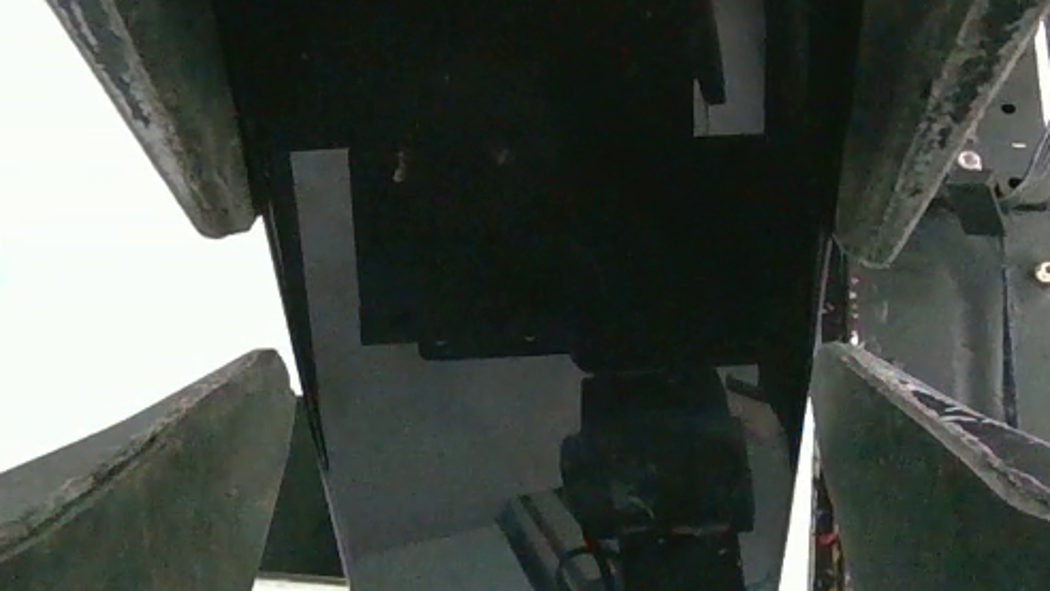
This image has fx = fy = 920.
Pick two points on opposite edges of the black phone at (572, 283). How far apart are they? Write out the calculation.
Actual span: about 6.8 cm
Edges: (282, 292), (820, 277)
Apparent span = sqrt((820 - 282)^2 + (292 - 277)^2) = 538 px
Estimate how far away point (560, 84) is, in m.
0.104
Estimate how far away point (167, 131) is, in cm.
9.5
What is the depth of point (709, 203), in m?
0.110
